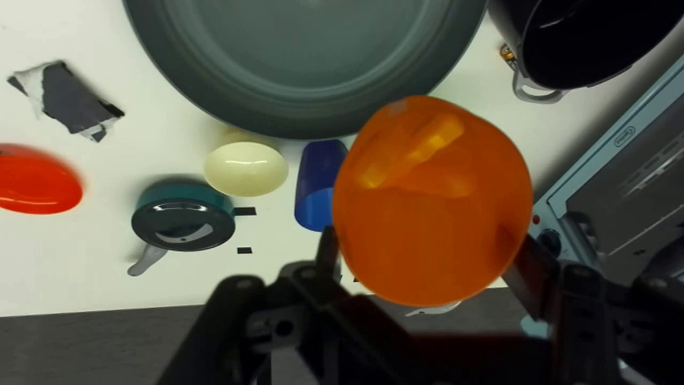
1. Give me the range from the camera to the orange cup at pixel (x=428, y=230). Use m.
0.163
2. Give me the range from the camera to point (x=285, y=77). Use m.
0.347
3. Give me the range from the camera to point (x=162, y=65). Use m.
0.294
4. Give me the range from the camera to point (x=488, y=241). Use m.
0.156
5. Give me the range from the camera to point (x=500, y=84). Use m.
0.391
6. Give me the range from the camera to point (x=558, y=81). Use m.
0.297
7. What's the 3D distance point (x=488, y=241) to the orange cup at pixel (x=428, y=230) in m?
0.024
8. Is point (x=80, y=67) or point (x=62, y=336) the nearer one?
point (x=80, y=67)
